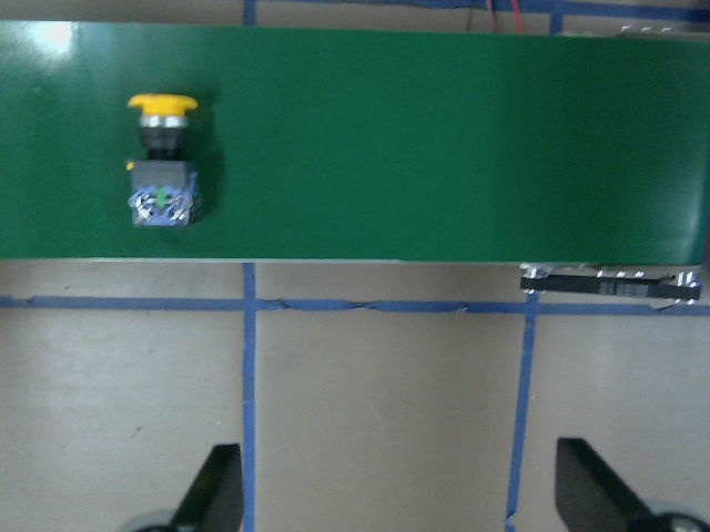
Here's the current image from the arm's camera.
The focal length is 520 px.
Q: Depth-wise, the point at 439,165 or the point at 284,288: which comes first?
A: the point at 439,165
Q: Does the point at 649,303 lie beyond 100 cm of the camera?
A: no
Q: Estimate the distance from the camera to the point at 388,170.
A: 34.3 cm
Q: Any idea how far the point at 284,288 is from the point at 564,456?
A: 31.0 cm
Q: Depth reading at the point at 95,446?
A: 43.9 cm
